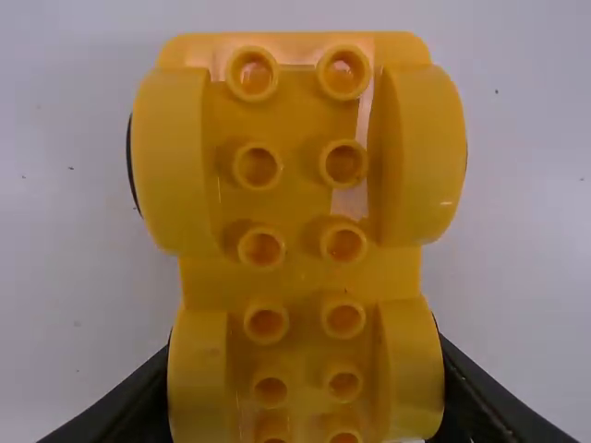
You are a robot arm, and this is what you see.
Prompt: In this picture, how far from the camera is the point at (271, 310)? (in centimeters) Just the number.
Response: 7.5

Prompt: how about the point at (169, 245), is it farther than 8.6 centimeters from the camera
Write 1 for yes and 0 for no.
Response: 0

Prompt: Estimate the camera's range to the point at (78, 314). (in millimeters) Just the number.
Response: 117

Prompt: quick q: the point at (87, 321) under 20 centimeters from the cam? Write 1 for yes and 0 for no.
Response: 1

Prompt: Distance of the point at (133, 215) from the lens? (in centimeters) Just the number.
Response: 11.0

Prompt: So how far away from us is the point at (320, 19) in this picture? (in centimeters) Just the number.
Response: 10.0

